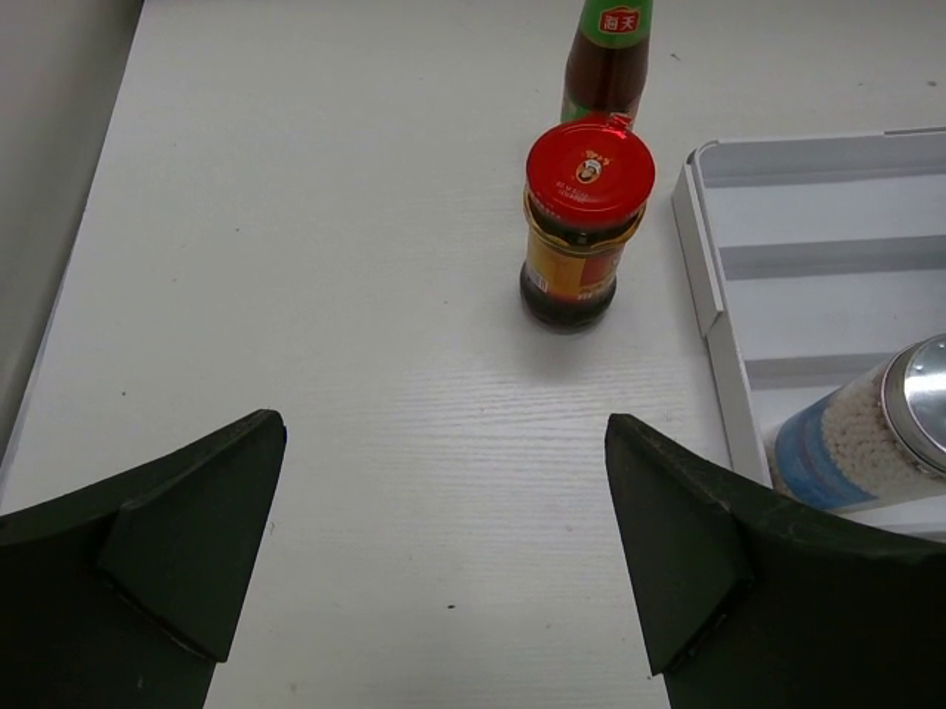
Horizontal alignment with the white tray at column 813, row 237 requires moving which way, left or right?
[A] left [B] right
[B] right
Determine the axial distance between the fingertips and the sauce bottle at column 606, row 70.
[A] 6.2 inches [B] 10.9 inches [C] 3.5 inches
[B] 10.9 inches
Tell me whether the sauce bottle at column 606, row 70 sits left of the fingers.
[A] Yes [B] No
[B] No
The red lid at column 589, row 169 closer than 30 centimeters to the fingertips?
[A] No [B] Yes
[B] Yes
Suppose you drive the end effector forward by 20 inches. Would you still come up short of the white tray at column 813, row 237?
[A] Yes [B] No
[B] No
